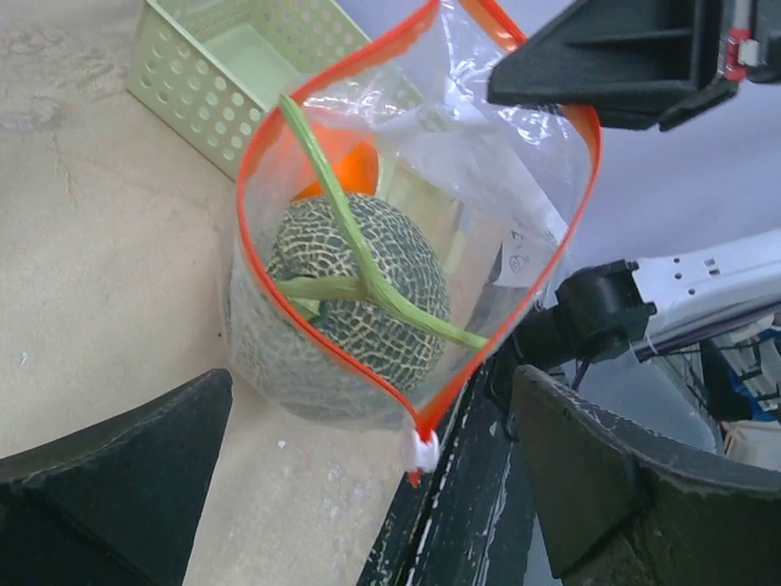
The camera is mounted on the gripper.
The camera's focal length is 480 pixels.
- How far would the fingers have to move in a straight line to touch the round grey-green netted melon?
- I estimate 7.9 centimetres.
